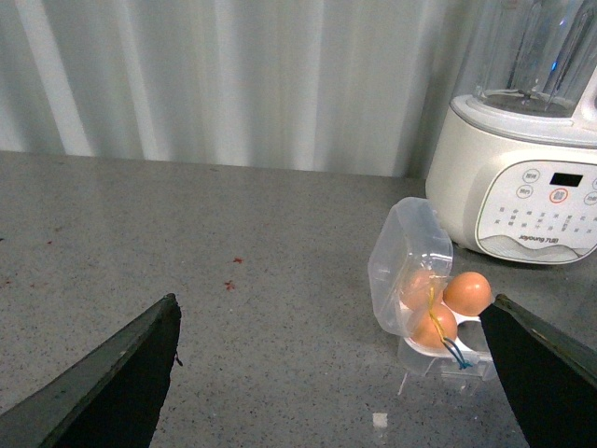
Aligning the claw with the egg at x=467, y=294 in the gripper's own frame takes 153 millimetres right and 161 millimetres down.
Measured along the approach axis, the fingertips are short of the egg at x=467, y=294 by 197 millimetres.
